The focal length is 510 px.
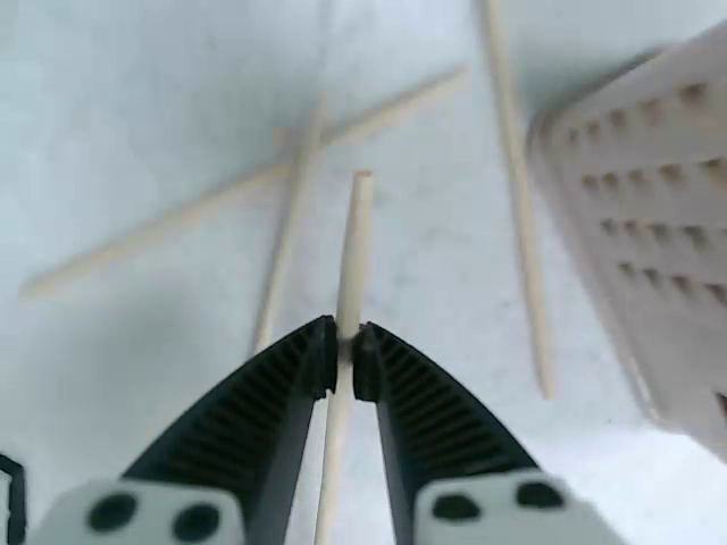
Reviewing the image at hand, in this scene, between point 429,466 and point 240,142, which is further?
point 240,142

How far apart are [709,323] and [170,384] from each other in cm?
18.7

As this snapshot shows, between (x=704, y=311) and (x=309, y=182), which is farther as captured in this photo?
(x=309, y=182)

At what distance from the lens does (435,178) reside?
0.639ft

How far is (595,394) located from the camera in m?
0.207

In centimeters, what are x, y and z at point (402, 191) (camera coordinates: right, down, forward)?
(1.1, -3.1, 19.5)

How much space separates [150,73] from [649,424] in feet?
0.776

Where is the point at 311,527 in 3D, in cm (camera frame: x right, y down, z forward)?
(-2.5, 10.4, 21.0)

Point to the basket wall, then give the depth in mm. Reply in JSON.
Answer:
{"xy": [648, 204], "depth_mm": 147}

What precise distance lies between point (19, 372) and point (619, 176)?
0.231 m

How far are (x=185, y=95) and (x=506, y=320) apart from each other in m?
0.148

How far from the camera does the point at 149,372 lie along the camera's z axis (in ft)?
0.671

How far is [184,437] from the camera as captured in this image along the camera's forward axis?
0.302 ft

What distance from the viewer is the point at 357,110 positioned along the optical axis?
0.191m

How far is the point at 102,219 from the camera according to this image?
196 millimetres

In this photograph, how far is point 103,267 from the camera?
19.9 cm

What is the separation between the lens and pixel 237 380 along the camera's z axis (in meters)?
0.110
